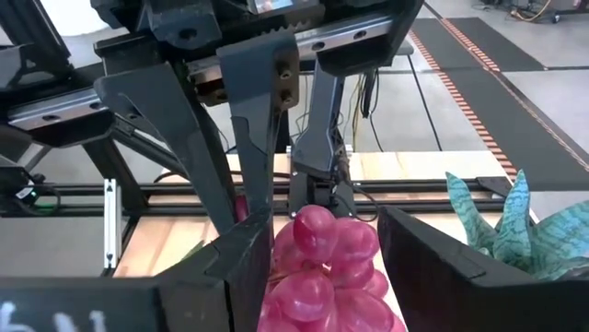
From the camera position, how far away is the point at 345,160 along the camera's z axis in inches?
19.77

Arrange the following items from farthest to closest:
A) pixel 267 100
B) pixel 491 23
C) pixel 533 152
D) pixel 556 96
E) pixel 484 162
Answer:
1. pixel 491 23
2. pixel 556 96
3. pixel 533 152
4. pixel 484 162
5. pixel 267 100

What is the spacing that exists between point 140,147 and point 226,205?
16.85 inches

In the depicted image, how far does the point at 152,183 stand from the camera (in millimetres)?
631

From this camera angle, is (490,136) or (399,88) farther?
(399,88)

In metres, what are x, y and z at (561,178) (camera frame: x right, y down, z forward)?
(1.632, 0.056, 1.822)

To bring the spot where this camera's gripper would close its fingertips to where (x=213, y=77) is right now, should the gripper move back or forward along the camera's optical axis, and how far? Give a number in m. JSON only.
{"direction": "forward", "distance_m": 0.024}

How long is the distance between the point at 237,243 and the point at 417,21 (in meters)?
4.673

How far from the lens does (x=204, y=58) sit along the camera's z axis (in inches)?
4.96

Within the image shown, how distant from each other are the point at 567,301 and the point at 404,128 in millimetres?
2324

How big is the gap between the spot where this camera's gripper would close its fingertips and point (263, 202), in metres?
0.025

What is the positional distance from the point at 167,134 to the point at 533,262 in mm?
403

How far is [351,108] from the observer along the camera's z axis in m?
1.737

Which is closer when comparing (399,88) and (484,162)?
(484,162)

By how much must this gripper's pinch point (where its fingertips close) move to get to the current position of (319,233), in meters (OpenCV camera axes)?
(-0.002, 0.007, 0.009)

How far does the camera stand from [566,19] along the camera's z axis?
12.473 feet

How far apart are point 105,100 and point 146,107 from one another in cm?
1.4

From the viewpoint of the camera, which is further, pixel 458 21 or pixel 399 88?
pixel 458 21

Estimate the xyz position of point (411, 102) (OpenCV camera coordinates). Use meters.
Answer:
(0.945, -0.553, 2.469)

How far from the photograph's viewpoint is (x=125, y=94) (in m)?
0.107

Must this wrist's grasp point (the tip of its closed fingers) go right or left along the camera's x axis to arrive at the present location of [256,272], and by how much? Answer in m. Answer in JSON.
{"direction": "left", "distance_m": 0.022}

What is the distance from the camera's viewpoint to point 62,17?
130.07 inches

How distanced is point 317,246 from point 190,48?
0.094 metres

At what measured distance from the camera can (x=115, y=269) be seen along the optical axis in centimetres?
51.2

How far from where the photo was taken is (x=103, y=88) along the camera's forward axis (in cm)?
10.4

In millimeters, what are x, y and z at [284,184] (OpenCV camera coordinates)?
(-28, 33, 629)

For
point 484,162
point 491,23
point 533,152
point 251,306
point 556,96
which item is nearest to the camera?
point 251,306
